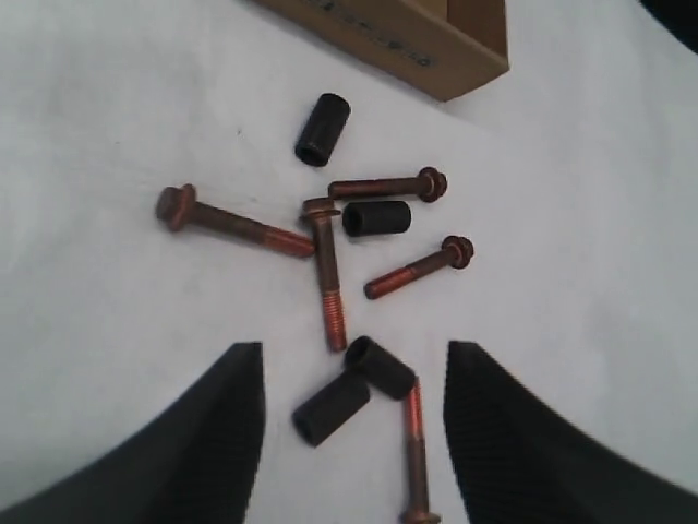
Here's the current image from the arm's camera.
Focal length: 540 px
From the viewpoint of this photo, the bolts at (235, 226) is 8.9 in away.
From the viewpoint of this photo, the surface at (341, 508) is 9.6 in away.
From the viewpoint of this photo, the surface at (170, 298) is 8.4 in away.
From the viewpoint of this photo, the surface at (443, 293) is 11.8 in away.
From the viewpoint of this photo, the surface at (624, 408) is 15.1 in away.
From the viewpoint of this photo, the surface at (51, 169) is 7.8 in away.
